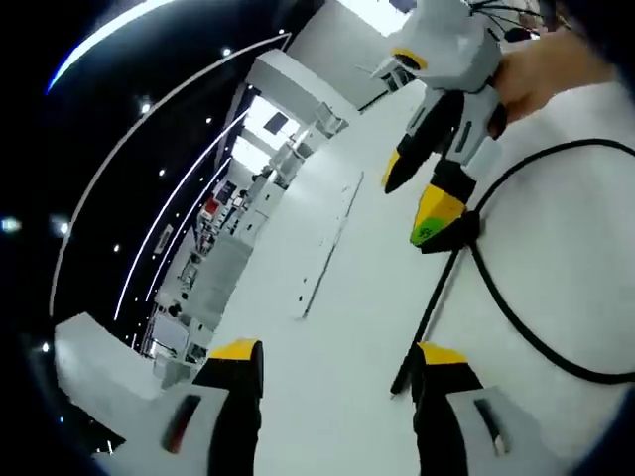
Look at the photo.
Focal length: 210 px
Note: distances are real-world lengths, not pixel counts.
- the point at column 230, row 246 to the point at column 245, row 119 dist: 5.92 m
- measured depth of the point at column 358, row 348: 0.19 m
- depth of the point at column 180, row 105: 2.23 m
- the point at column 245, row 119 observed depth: 4.98 m
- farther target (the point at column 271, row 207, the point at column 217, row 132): The point at column 217, row 132
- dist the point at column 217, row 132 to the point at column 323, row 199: 5.81 m
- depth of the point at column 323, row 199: 0.50 m
